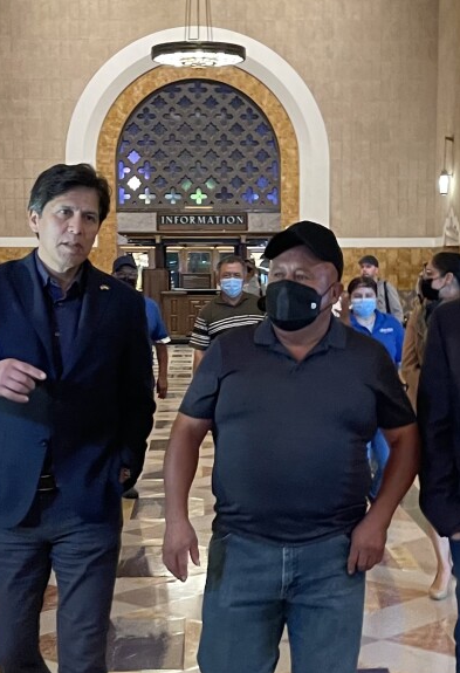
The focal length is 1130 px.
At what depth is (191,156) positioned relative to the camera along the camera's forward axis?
19.0 metres

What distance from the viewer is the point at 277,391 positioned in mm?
2312

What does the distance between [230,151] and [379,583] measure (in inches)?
587

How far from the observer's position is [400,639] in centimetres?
393

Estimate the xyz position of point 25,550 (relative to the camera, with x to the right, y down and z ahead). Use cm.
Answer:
(-44, 46, 249)

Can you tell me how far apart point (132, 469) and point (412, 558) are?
2.82 meters

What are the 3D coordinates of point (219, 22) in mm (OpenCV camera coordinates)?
(-171, -5067, 18056)

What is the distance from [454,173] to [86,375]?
14.9 meters

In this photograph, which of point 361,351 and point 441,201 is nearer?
point 361,351

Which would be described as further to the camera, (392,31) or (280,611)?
(392,31)

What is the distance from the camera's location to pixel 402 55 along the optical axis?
60.0 feet

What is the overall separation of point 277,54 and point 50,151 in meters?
4.01

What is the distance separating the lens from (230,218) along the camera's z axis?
1893 centimetres

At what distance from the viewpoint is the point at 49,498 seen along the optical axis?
8.09 feet

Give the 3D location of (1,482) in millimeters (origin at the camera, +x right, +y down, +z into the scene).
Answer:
(-482, 308, 2424)

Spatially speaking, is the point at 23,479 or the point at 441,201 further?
the point at 441,201

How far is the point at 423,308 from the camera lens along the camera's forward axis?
172 inches

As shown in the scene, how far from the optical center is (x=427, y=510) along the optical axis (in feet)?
8.05

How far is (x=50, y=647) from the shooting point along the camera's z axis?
152 inches

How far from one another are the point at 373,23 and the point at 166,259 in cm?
516

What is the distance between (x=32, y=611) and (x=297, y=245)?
1.01m
